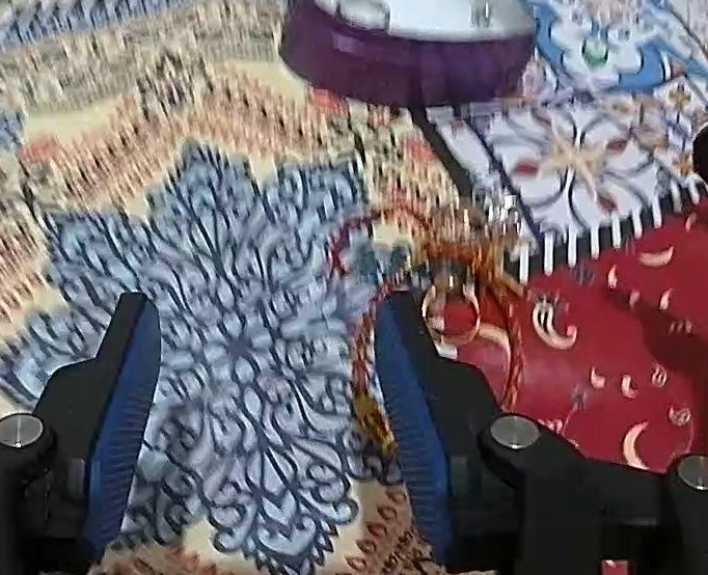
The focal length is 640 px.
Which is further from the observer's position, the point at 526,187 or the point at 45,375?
the point at 526,187

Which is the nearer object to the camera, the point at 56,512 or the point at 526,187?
the point at 56,512

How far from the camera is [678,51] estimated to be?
28.9cm

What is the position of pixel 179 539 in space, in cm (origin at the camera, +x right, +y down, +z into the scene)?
(-4.3, 6.8, 15.4)

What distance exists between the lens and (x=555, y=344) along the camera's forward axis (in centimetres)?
19.1

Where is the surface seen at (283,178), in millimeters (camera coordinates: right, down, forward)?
(-23, -35, 204)

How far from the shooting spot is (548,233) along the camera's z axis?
0.213m

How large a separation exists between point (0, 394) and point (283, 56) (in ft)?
0.520

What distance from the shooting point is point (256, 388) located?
0.592 ft

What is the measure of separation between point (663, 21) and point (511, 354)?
0.241 m

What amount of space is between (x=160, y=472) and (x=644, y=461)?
135 mm

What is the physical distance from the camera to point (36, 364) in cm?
16.4

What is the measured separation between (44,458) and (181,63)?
0.608 ft

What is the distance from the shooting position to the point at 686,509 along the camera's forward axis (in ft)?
0.233

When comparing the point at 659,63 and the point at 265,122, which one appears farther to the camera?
the point at 659,63

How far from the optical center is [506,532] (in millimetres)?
74

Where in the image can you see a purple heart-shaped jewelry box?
[408, 24]

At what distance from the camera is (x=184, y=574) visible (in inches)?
5.87
